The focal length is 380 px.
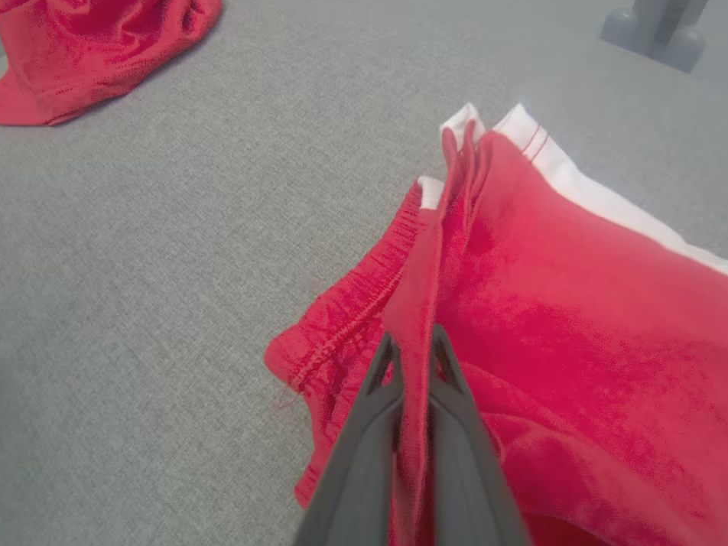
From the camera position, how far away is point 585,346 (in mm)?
129

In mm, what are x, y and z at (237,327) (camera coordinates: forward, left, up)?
(179, 57, -25)

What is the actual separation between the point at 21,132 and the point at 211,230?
0.677 ft

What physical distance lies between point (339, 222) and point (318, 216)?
1.2 centimetres

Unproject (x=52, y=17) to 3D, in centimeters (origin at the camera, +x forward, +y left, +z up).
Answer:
(29.3, 22.0, 18.1)

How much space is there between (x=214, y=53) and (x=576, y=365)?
0.308m

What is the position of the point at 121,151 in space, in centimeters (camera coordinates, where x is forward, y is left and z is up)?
(25.6, 14.9, 7.5)

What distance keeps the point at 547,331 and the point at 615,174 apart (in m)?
0.099

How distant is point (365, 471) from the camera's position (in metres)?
0.060

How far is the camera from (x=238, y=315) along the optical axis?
18.1 centimetres

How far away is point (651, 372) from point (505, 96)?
0.168m

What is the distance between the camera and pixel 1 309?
0.744 feet

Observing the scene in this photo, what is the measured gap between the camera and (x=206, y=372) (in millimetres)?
173

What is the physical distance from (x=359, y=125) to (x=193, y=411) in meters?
0.169

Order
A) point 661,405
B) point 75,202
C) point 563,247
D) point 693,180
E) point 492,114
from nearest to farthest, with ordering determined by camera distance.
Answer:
point 661,405, point 563,247, point 693,180, point 492,114, point 75,202

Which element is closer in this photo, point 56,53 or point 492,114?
point 492,114

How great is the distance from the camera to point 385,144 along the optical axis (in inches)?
8.33

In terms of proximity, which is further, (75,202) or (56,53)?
(56,53)

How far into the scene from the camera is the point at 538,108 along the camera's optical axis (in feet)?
0.681

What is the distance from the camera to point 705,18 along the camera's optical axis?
0.384 meters

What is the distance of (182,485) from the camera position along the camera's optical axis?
0.514 ft

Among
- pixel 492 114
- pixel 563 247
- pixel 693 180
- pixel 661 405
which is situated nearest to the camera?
pixel 661 405

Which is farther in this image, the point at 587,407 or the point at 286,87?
the point at 286,87
